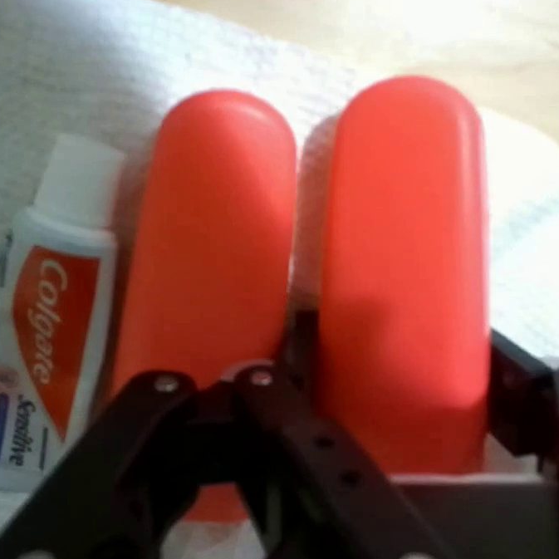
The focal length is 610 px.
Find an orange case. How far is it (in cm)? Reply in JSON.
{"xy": [403, 235], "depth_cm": 14.2}
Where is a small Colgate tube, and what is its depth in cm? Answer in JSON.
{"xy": [28, 343], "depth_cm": 15.9}
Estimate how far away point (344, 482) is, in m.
0.087
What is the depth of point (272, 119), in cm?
14.9
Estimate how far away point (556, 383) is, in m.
0.121
